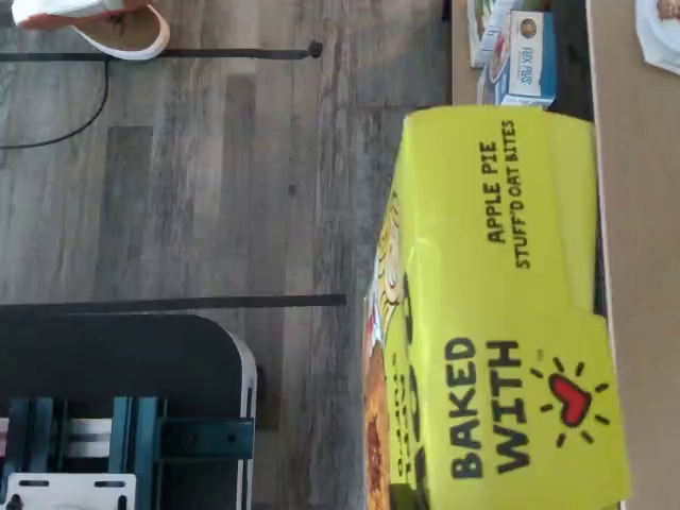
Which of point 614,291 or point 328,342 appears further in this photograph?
point 328,342

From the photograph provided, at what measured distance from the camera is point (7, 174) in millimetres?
1150

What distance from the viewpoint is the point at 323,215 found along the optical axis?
111.0 centimetres

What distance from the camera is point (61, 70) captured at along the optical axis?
120.0 cm

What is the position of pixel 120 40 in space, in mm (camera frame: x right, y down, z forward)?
(-408, -402, 1151)

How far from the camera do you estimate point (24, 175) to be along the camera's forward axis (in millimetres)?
1148

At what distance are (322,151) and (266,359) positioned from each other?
0.379 m

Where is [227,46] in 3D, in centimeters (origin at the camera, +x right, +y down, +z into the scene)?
(-22.6, -41.1, 120.0)

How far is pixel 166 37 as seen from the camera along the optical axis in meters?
1.171

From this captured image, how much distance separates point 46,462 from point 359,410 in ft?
1.612

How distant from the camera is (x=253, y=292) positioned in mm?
1080

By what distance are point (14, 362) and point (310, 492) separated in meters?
0.483

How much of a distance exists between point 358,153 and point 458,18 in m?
0.283

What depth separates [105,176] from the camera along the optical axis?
114.3 cm

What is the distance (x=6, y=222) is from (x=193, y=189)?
32.9cm

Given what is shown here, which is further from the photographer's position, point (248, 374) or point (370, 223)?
point (370, 223)

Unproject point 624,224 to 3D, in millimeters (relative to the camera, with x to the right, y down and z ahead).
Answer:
(144, -22, 338)

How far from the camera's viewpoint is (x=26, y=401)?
0.678 meters

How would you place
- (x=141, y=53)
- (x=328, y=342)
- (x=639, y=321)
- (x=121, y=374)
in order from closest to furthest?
1. (x=639, y=321)
2. (x=121, y=374)
3. (x=328, y=342)
4. (x=141, y=53)

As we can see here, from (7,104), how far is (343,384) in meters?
0.802

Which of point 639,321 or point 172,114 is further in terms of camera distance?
point 172,114

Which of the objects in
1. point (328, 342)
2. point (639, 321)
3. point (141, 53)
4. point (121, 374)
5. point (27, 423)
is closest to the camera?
point (639, 321)

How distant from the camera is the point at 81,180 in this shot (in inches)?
44.98
